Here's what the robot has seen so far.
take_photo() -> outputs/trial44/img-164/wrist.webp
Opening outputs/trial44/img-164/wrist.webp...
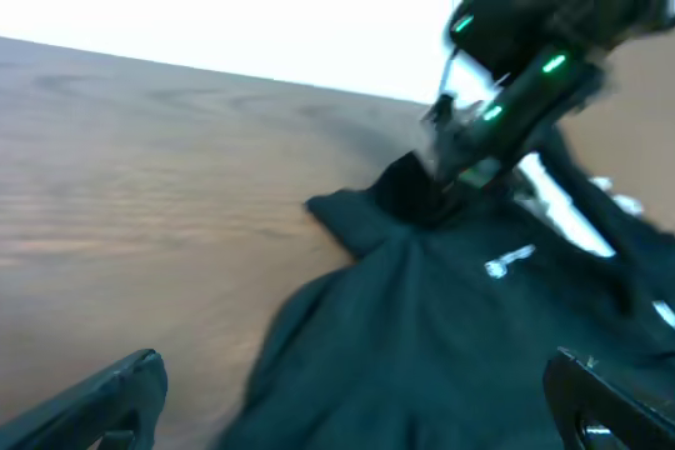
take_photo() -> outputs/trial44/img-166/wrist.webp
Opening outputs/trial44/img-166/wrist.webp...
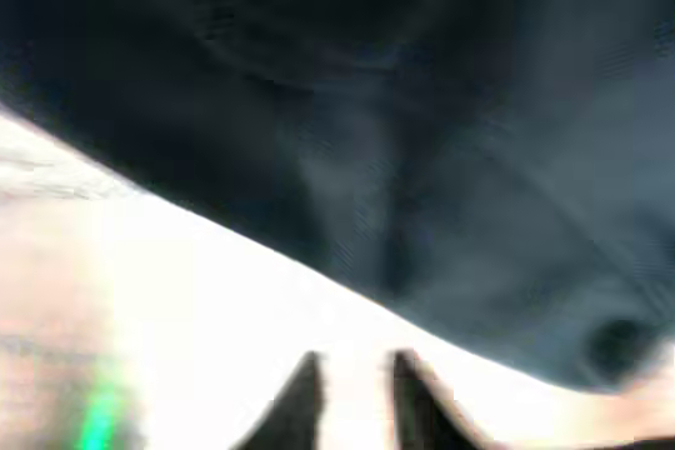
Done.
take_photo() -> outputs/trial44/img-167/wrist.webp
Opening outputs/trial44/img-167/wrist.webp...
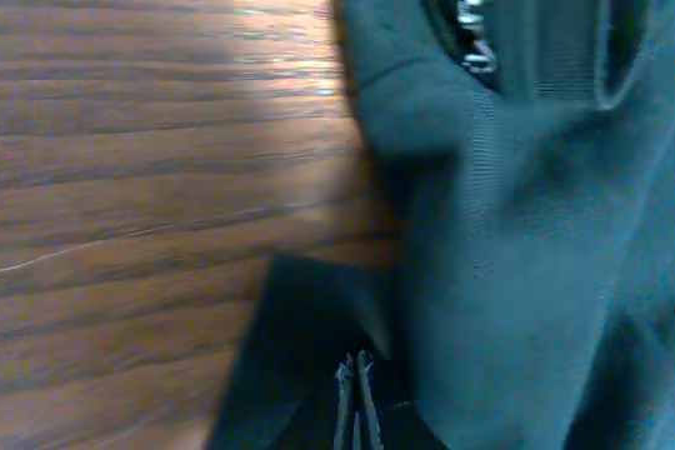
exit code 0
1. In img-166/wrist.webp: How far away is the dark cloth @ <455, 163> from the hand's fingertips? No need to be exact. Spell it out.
Five centimetres
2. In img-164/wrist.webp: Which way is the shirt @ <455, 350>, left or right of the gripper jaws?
Right
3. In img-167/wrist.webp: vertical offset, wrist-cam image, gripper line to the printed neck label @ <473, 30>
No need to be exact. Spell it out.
Up by seven centimetres
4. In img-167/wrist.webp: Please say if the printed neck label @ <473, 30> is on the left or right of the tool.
Right
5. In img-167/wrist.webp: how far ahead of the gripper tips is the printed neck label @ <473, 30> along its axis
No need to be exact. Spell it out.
Five centimetres
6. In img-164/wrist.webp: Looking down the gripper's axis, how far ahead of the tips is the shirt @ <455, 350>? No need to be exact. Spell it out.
Nineteen centimetres
